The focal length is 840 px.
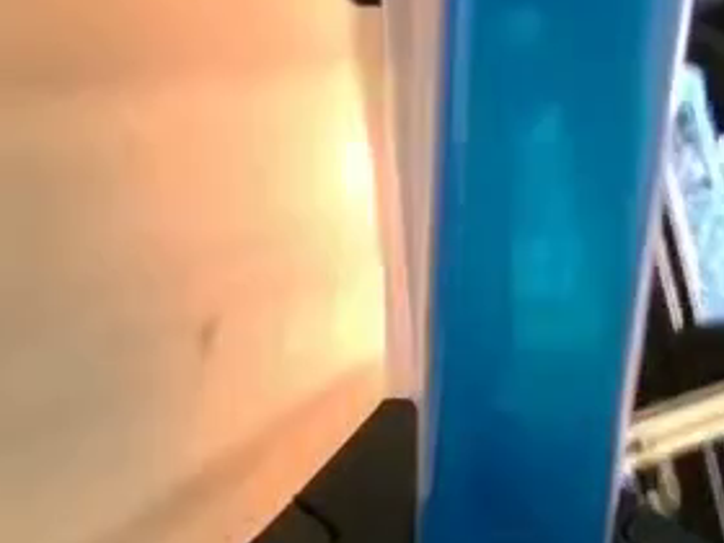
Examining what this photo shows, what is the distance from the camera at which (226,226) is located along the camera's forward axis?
230 millimetres

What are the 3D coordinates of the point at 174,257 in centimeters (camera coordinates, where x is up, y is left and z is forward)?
(0.4, 4.8, 21.2)

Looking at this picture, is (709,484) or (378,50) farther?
(709,484)

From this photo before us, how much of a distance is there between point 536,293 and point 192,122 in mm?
190

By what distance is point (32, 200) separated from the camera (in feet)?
0.590

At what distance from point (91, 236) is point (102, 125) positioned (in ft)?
0.093

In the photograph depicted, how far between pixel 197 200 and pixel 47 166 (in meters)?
0.047

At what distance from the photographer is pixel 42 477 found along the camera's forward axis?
0.171 metres

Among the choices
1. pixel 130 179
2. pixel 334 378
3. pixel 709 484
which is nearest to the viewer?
pixel 130 179

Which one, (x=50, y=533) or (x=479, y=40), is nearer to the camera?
(x=479, y=40)

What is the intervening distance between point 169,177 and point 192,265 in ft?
0.077

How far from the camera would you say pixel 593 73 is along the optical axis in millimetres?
46

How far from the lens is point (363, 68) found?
0.304 m

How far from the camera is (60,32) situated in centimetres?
19.4

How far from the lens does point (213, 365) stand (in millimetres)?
217

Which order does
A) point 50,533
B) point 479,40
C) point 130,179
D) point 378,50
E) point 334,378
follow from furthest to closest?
point 378,50
point 334,378
point 130,179
point 50,533
point 479,40

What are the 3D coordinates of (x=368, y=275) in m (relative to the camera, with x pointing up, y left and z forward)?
(-0.001, -0.002, 0.285)

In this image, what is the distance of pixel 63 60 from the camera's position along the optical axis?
0.193m

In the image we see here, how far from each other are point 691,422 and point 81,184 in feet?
1.185

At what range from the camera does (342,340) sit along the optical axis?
0.875 feet

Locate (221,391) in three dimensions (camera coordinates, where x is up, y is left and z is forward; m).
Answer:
(-0.031, 0.037, 0.218)

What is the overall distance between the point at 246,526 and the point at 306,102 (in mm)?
134

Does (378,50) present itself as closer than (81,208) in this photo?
No
